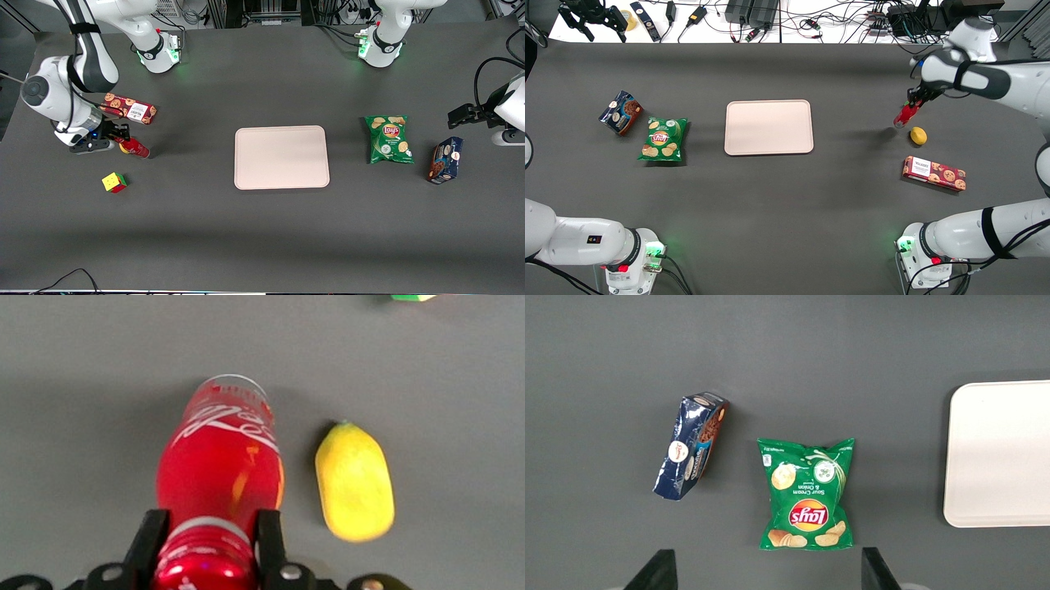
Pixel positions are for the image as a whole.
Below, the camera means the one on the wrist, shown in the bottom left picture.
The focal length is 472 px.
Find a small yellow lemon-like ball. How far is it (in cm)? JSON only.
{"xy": [354, 480], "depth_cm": 30.7}
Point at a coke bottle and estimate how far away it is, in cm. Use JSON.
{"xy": [221, 470], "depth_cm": 16.4}
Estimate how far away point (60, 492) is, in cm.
36.2
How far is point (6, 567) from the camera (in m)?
0.375
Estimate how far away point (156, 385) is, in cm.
34.5
